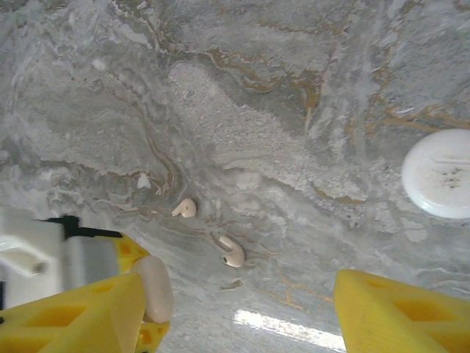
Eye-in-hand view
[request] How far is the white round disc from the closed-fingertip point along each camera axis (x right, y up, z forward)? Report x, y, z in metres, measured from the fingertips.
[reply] (0.110, 0.037, 0.061)
